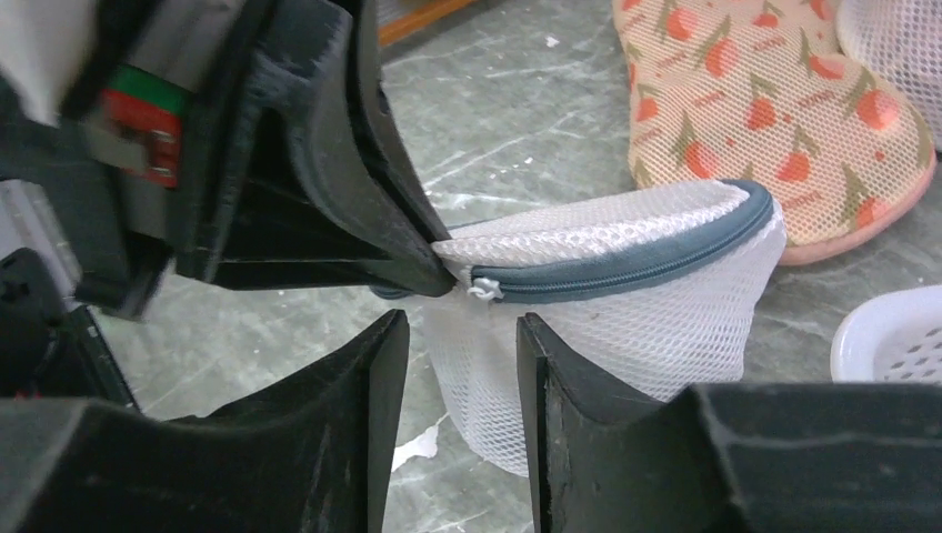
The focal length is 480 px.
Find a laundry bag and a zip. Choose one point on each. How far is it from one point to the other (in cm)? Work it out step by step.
Laundry bag: pixel (639, 267), depth ~ 14.4 cm
Zip: pixel (495, 282), depth ~ 15.0 cm
Offset in the image plane ~ 4.3 cm
Depth offset = 15.0 - 14.4 = 0.6 cm
Distance = sqrt(offset in the image plane**2 + depth offset**2) = sqrt(4.3**2 + 0.6**2) = 4.3 cm
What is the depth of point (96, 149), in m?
0.069
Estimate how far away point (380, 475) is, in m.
0.107
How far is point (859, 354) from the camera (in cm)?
18.4
